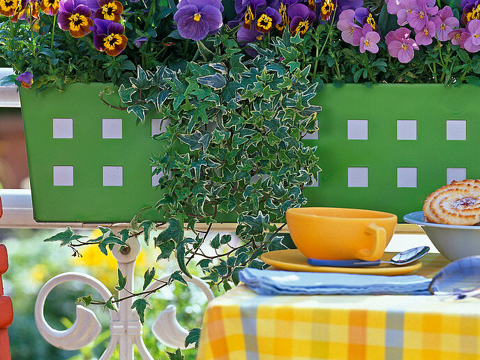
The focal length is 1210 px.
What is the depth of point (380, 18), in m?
1.471
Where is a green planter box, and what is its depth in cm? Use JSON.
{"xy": [347, 139], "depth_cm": 146.6}
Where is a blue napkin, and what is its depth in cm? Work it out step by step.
Location: (330, 283)
Edge pixels: (240, 280), (428, 285)
Span in pixels = sqrt((428 - 240)**2 + (285 - 280)**2) = 188 px
True span ~ 18.2 cm
Depth = focal length * true span / span in pixels = 1210 * 18.2 / 188 = 117.1 cm
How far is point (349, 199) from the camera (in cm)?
147.4
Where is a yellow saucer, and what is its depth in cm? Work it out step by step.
Location: (303, 264)
Edge pixels: (259, 257), (421, 267)
Span in pixels = sqrt((421 - 259)**2 + (267 - 257)**2) = 162 px
True span ~ 16.7 cm
Depth = focal length * true span / span in pixels = 1210 * 16.7 / 162 = 124.7 cm
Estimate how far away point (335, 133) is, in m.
1.466
